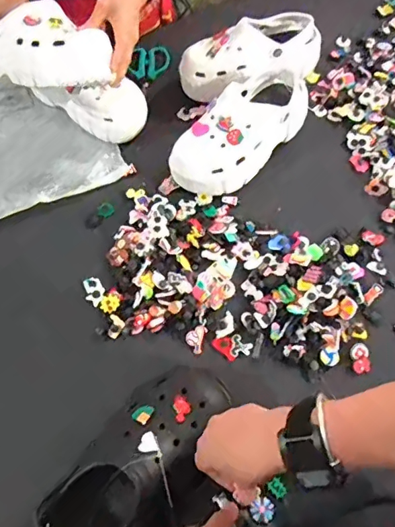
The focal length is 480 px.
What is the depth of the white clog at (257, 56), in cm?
84.5
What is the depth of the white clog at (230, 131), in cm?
76.8
